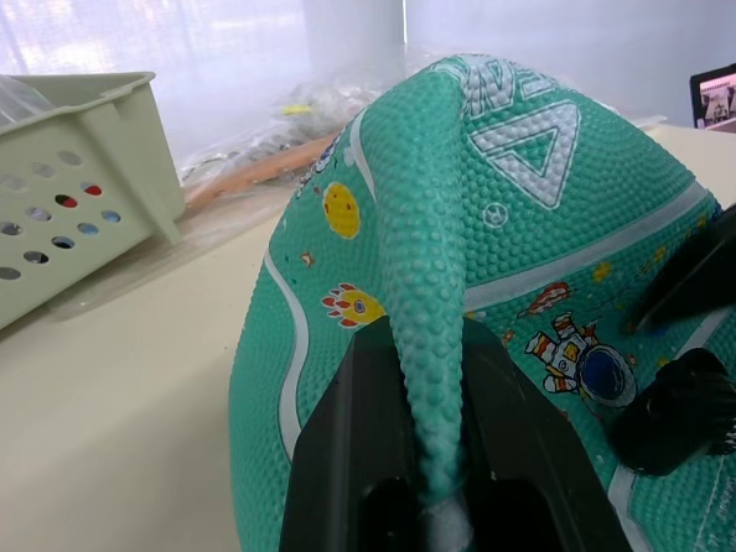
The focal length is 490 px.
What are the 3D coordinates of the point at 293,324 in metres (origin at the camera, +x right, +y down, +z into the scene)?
(-0.019, 0.012, 0.123)

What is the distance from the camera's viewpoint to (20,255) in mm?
279

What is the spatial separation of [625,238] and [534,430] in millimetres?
82

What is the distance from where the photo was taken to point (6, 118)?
31.6cm

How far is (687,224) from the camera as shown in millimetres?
132

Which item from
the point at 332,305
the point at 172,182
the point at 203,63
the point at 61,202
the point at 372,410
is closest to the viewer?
the point at 372,410

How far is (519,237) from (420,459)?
2.47 inches

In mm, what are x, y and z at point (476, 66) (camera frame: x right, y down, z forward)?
(22, -43, 101)

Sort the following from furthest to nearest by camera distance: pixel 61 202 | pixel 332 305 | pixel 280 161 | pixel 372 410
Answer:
pixel 280 161 > pixel 61 202 > pixel 332 305 > pixel 372 410

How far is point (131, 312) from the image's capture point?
1.022ft

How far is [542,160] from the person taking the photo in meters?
0.11

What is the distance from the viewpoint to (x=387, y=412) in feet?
0.20

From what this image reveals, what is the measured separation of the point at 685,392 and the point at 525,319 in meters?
0.04

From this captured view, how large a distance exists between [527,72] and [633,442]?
0.10 meters

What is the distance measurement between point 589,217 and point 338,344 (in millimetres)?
66

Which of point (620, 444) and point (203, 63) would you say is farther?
point (203, 63)

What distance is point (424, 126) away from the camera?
0.08m

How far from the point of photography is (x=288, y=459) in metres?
0.10

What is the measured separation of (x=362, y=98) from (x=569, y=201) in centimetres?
49.4

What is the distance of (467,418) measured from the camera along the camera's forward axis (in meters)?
0.06

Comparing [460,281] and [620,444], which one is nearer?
[460,281]

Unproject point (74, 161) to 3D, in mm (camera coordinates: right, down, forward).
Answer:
(-180, -70, 298)

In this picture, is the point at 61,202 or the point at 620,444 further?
the point at 61,202
